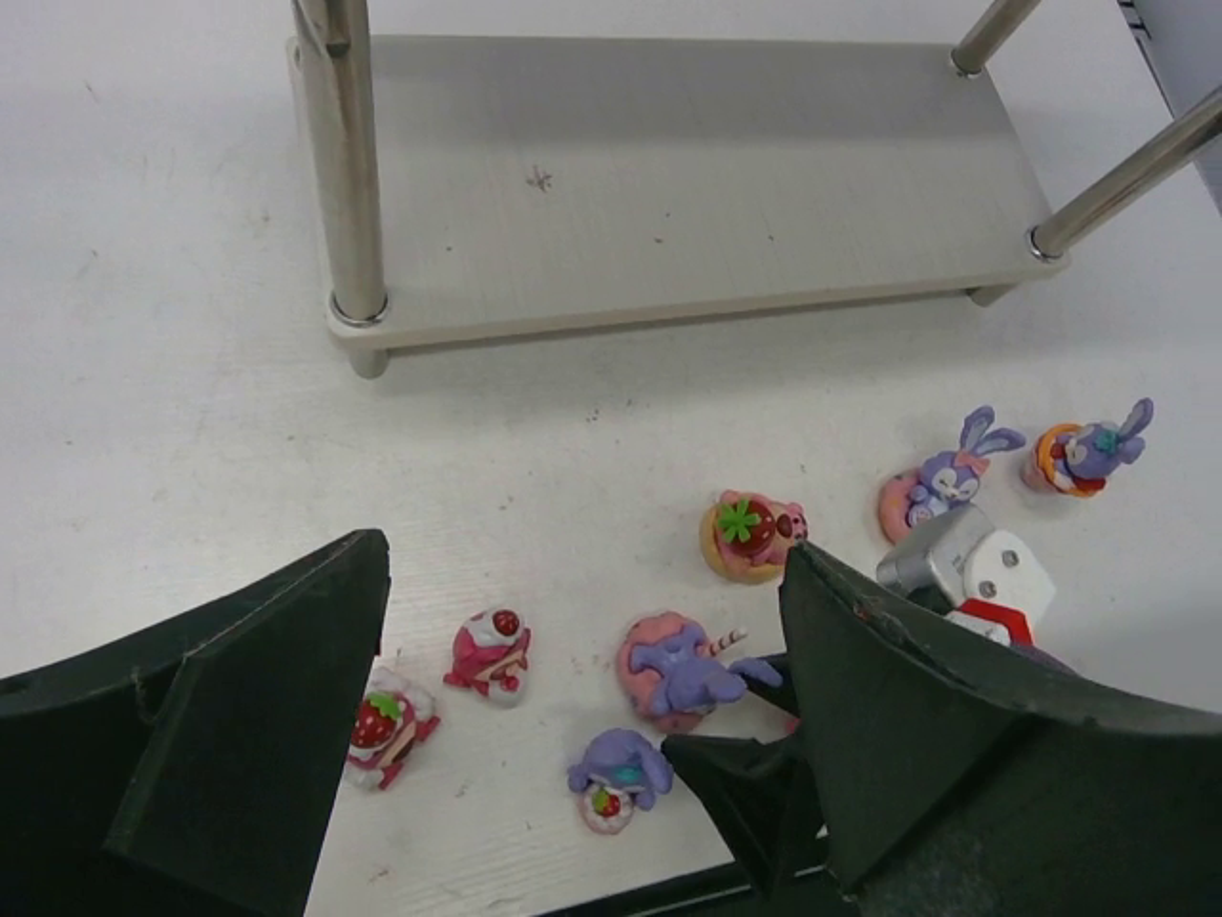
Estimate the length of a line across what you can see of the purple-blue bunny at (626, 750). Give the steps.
Actual size ≈ 2.7 cm
Endpoints: (618, 787), (632, 729)
Apparent size = sqrt((632 - 618)^2 + (787 - 729)^2) = 60 px
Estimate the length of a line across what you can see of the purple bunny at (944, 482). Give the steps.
Actual size ≈ 7.8 cm
Endpoints: (907, 521), (998, 428)
Apparent size = sqrt((998 - 907)^2 + (521 - 428)^2) = 130 px
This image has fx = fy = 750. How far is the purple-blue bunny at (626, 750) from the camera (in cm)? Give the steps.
Depth = focal length * actual size / apparent size = 750 * 2.7 / 60 = 33.8 cm
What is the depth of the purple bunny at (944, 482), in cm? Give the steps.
Depth = focal length * actual size / apparent size = 750 * 7.8 / 130 = 45.0 cm
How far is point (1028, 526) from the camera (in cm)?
52.2
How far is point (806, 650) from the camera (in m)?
0.129
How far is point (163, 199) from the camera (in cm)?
44.6
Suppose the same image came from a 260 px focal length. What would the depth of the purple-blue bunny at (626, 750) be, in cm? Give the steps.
Depth = focal length * actual size / apparent size = 260 * 2.7 / 60 = 11.7 cm
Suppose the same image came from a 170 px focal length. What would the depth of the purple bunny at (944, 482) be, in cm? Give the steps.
Depth = focal length * actual size / apparent size = 170 * 7.8 / 130 = 10.2 cm
